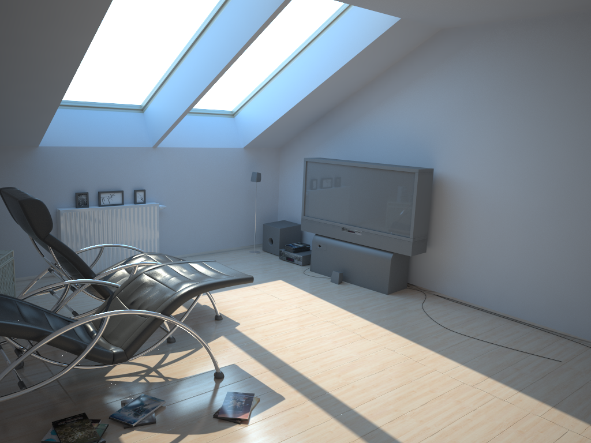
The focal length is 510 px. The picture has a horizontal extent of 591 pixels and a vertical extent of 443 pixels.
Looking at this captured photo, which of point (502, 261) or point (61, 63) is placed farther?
point (502, 261)

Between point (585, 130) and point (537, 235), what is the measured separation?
1.05 meters

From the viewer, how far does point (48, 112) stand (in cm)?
502

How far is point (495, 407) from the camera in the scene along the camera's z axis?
3.51 metres

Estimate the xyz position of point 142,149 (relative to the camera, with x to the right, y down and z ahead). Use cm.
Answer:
(-192, -90, 640)

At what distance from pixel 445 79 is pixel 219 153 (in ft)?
10.4

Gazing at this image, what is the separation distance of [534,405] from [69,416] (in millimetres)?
3089

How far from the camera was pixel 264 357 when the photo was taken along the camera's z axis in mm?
4116

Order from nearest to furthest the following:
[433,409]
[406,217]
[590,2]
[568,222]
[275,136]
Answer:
[433,409] → [590,2] → [568,222] → [406,217] → [275,136]

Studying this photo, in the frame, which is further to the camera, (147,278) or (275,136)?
(275,136)

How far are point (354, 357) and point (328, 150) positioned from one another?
3.52 m

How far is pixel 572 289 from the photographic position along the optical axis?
15.5 ft

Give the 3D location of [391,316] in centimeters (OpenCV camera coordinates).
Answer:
(96, 96, 513)

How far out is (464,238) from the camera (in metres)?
5.53

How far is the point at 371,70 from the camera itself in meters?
6.05

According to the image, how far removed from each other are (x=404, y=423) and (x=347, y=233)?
313 cm

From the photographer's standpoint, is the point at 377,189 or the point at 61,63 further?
the point at 377,189

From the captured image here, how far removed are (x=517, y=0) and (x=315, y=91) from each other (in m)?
2.53

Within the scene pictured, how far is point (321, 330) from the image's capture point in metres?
4.70

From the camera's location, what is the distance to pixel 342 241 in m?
6.27

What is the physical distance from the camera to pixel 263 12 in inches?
178

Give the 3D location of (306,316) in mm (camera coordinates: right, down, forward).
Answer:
(111, 939, 5029)

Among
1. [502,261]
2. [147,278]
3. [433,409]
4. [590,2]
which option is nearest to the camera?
[433,409]
